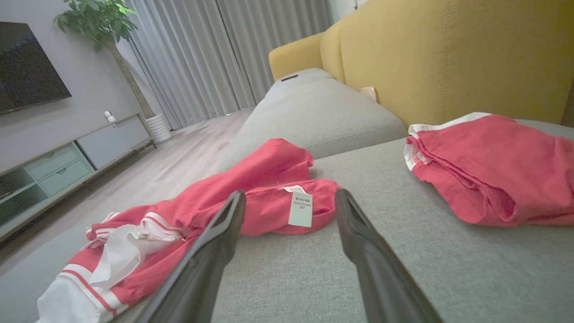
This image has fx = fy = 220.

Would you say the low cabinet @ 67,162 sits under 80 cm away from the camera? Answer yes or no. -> no
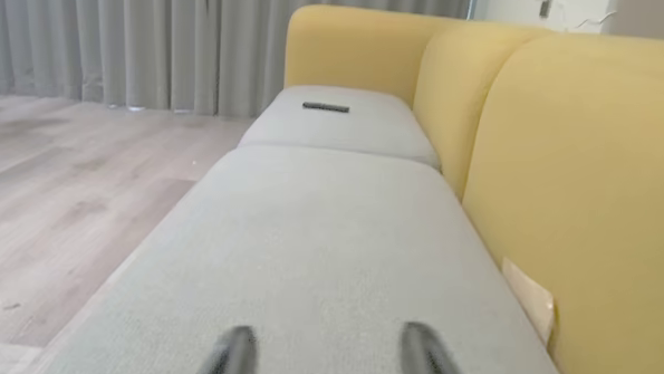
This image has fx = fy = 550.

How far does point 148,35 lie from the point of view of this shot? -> 344.6 cm or so.
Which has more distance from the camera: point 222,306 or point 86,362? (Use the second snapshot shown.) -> Point 222,306 sits farther back.
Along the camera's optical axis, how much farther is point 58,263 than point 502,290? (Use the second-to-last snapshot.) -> by 20.6 cm
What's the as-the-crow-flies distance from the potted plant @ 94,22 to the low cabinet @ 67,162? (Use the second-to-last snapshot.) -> Roughly 188.3 cm in a straight line.
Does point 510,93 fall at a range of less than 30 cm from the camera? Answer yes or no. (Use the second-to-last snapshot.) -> no
